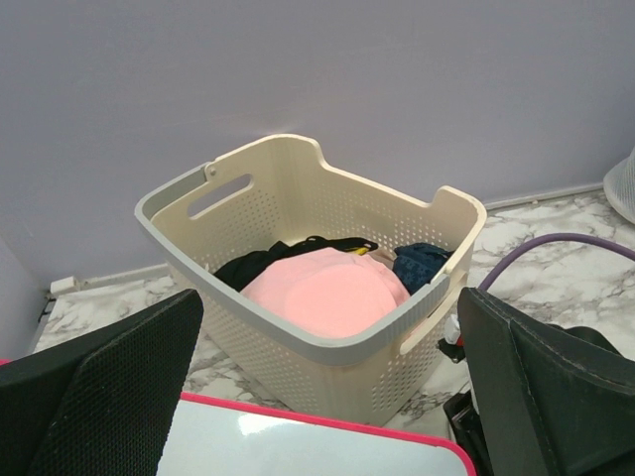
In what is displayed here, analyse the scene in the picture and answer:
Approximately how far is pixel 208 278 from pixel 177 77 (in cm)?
31.4

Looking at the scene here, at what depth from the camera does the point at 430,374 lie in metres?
0.51

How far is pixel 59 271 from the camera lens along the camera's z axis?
74.6cm

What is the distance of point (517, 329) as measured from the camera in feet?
0.32

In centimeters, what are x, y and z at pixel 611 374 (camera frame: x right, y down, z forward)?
(5.0, 2.3, 6.8)

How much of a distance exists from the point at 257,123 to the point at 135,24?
190 mm

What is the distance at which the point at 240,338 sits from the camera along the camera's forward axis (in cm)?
46.8

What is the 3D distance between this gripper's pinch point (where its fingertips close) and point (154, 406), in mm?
63

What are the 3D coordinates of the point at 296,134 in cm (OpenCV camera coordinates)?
(-3.1, -15.6, 65.6)

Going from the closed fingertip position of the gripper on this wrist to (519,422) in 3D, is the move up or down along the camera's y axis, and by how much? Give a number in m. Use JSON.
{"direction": "down", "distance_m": 0.021}

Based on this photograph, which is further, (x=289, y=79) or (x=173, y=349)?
(x=289, y=79)

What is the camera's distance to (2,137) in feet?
1.97

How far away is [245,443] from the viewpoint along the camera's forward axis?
32.0 centimetres

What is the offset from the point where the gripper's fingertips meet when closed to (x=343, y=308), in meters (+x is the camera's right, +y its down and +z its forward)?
(0.024, 0.055, 0.305)

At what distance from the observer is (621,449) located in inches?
2.26

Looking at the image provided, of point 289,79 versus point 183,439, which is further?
point 289,79

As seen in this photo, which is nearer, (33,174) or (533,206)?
(33,174)

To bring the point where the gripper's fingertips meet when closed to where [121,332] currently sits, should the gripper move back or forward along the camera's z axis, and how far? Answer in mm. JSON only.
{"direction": "back", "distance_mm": 47}

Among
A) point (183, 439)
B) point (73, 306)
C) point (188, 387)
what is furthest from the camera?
point (73, 306)

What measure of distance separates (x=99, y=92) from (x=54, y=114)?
6.9cm

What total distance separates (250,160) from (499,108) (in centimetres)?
40.5

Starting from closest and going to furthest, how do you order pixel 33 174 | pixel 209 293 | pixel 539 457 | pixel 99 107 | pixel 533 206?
1. pixel 539 457
2. pixel 209 293
3. pixel 99 107
4. pixel 33 174
5. pixel 533 206

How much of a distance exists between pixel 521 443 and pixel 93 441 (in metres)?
0.09

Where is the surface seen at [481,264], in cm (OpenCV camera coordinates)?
(26.0, 4.2, 66.1)

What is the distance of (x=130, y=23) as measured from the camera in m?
0.54

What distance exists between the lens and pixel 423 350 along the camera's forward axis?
44.6 cm

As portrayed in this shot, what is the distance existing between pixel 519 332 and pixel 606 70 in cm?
76.7
